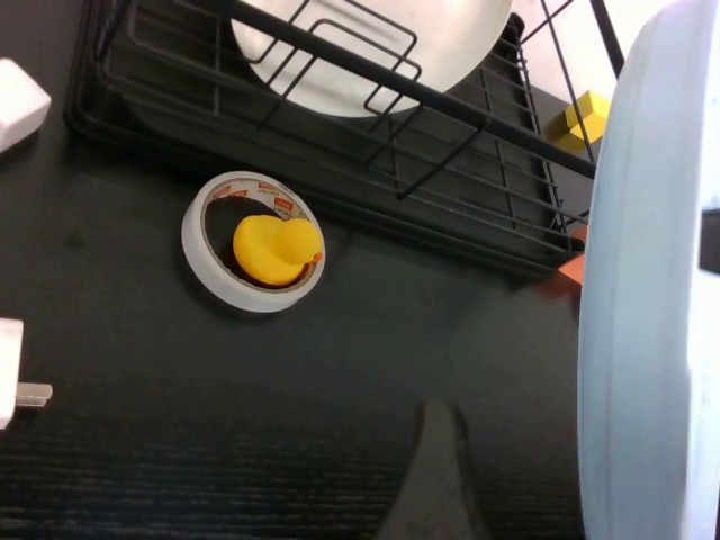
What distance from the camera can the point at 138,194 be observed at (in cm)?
43.8

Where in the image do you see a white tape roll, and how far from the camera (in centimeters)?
(213,276), 42.6 centimeters

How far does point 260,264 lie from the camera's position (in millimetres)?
444

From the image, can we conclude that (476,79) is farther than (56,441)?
Yes

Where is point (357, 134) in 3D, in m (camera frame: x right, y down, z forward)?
(0.001, -0.115, 0.541)

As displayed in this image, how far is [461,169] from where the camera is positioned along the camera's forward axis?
2.080 ft

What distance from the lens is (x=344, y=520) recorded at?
1.347ft

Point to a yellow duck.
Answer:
(272,248)

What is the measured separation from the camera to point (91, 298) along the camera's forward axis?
1.273ft

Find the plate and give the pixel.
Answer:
(647,314)

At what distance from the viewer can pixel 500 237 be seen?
61.9cm

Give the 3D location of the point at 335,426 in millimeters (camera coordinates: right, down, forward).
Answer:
(-13, 95, 437)

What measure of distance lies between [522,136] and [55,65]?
1.038 ft

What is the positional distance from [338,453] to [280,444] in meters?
0.040

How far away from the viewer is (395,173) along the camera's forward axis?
55.6 centimetres

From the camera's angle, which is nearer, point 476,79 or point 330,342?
point 330,342

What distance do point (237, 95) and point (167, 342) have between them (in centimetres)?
20.0

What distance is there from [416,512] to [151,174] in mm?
411

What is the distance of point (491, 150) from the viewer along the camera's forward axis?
67.9 centimetres

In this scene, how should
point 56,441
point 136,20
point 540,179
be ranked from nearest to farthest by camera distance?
point 56,441, point 136,20, point 540,179
